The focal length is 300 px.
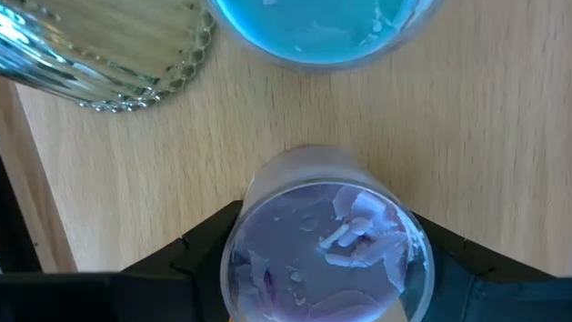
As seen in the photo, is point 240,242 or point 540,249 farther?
point 540,249

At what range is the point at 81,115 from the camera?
103mm

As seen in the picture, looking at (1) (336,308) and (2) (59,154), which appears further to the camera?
(2) (59,154)

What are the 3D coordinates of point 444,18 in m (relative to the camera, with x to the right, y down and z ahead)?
(0.050, -0.045, 0.093)

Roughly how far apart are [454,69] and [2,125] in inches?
8.06

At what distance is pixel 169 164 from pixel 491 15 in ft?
0.389

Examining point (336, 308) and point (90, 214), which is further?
point (90, 214)

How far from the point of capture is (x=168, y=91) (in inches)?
3.82

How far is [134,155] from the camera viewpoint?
0.351ft

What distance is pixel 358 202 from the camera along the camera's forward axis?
2.75 inches

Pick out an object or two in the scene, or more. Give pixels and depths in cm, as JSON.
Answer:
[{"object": "purple candle holder", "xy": [326, 256], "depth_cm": 7.5}]

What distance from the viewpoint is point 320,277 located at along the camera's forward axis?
7.8 cm

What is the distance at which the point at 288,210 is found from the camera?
7.1cm

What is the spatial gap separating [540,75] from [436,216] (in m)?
0.058

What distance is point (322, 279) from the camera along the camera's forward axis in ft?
0.255

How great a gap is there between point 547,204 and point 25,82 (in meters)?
0.171

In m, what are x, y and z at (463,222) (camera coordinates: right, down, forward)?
(0.068, 0.023, 0.111)

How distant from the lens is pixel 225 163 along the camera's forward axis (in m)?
0.107
